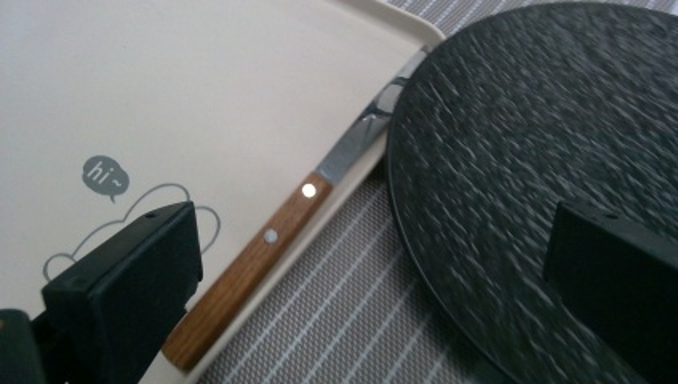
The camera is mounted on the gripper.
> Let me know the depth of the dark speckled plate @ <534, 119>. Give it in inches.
That's 6.8 inches.
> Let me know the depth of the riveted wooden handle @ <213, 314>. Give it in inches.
That's 5.7 inches.
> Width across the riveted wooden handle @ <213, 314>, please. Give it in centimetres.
Approximately 1.5 centimetres.
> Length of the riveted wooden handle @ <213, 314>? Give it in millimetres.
101 millimetres.
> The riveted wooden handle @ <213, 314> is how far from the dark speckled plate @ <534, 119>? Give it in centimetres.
Somewhere around 17.6 centimetres.
